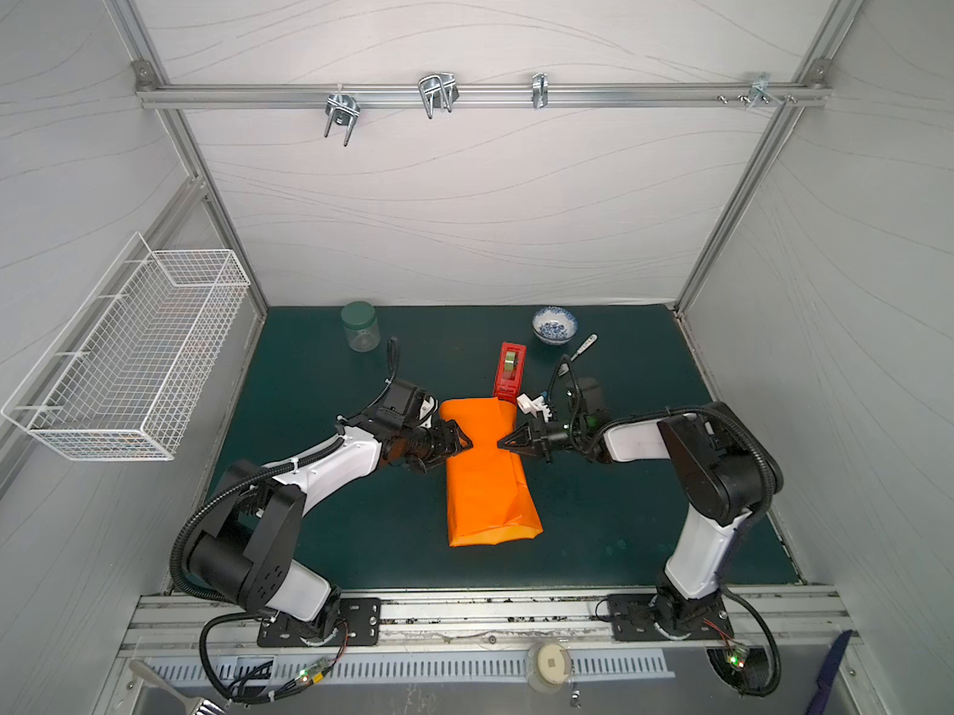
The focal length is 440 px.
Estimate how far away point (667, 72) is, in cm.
82.3
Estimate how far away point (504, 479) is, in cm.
84.6
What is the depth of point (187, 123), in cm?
88.5
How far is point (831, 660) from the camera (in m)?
0.72
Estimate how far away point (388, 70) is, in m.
0.81
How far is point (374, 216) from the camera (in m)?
1.05
